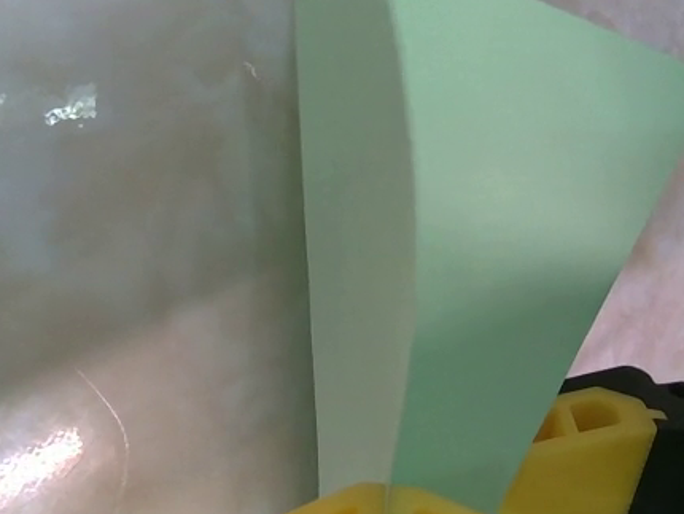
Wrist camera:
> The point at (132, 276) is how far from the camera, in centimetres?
Depth: 11.8 cm.
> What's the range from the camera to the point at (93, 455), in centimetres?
Close to 11.9 cm.
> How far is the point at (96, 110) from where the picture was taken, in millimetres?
Close to 109 mm.
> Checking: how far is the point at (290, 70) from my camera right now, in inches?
I'd say 5.2 in.
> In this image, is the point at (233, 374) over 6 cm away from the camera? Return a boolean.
true
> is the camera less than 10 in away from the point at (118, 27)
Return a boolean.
true
